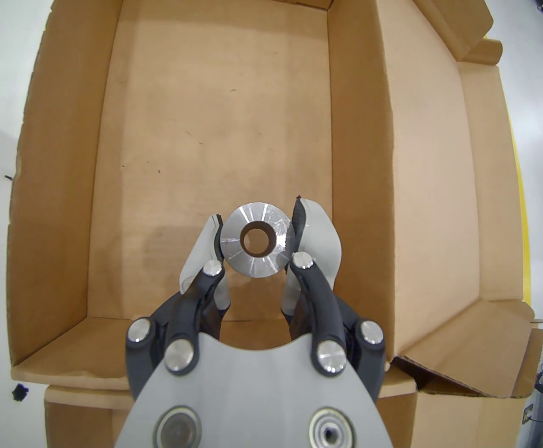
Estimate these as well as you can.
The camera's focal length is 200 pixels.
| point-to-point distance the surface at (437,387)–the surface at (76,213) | 10.5 inches |
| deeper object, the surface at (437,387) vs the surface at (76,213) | the surface at (76,213) |
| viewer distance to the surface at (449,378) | 4.0 inches |
